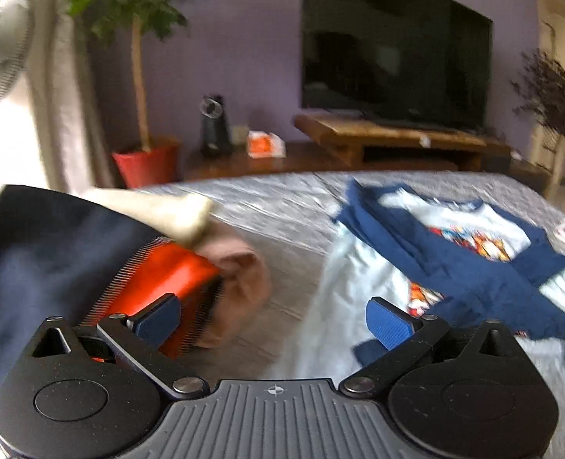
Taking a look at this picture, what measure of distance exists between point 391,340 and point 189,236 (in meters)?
0.16

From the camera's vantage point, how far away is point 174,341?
5.97 inches

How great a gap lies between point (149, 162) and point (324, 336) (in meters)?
0.78

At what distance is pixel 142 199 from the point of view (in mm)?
206

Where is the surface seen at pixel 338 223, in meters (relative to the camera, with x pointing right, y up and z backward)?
(0.074, 0.007, -0.332)

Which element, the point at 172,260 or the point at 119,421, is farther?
the point at 172,260

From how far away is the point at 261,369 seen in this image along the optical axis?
16.8 centimetres

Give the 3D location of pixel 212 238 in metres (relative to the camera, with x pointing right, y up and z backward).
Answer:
(-0.060, -0.008, -0.212)

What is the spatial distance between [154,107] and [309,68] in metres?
0.74

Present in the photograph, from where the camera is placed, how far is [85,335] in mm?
65

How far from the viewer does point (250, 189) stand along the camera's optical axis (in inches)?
16.90

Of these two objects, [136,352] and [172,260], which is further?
[172,260]

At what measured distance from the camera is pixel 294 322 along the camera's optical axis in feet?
0.68

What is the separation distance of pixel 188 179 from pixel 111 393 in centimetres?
88.1

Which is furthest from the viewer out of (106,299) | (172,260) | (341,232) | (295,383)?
(341,232)

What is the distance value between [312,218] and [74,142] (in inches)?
32.55

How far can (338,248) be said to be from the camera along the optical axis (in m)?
0.29

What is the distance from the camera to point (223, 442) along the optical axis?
0.04 metres

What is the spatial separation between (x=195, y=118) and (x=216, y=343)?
1177mm

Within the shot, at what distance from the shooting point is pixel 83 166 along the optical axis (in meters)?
0.66

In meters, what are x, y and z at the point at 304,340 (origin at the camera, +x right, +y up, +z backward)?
(0.018, -0.089, -0.190)

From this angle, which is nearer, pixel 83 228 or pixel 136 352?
pixel 136 352

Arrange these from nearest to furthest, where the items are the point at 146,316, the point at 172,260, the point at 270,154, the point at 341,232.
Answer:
the point at 146,316 → the point at 172,260 → the point at 341,232 → the point at 270,154
